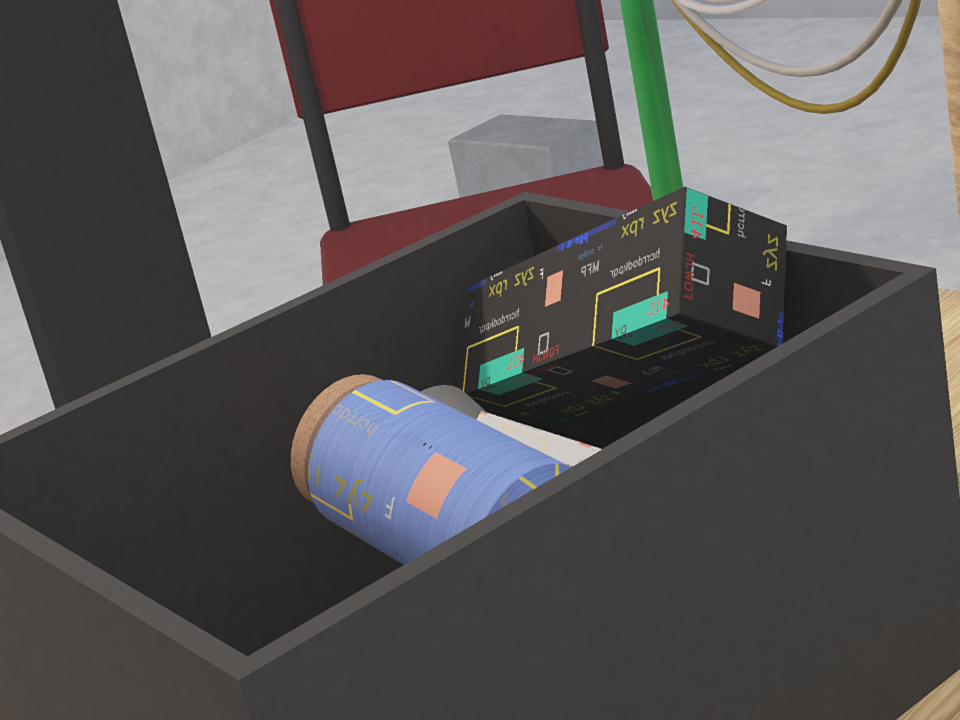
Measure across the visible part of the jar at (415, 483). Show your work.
Actual size ~ 7.5 cm
Opposite edges: (382, 551), (453, 408)
Size in pixels = sqrt((453 - 382)**2 + (551 - 408)**2) = 160 px
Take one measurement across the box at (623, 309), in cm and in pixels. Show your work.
Actual size ~ 9.6 cm
Opposite edges: (596, 227), (650, 391)
Size in pixels = sqrt((650 - 596)**2 + (391 - 227)**2) = 173 px
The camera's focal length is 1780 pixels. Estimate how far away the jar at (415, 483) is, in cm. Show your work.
Distance from the camera = focal length * actual size / size in pixels = 1780 * 7.5 / 160 = 83.4 cm
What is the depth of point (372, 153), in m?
4.379
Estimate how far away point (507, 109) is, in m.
4.501
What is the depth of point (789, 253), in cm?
90.1
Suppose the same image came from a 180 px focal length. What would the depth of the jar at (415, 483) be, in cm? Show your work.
Distance from the camera = focal length * actual size / size in pixels = 180 * 7.5 / 160 = 8.4 cm
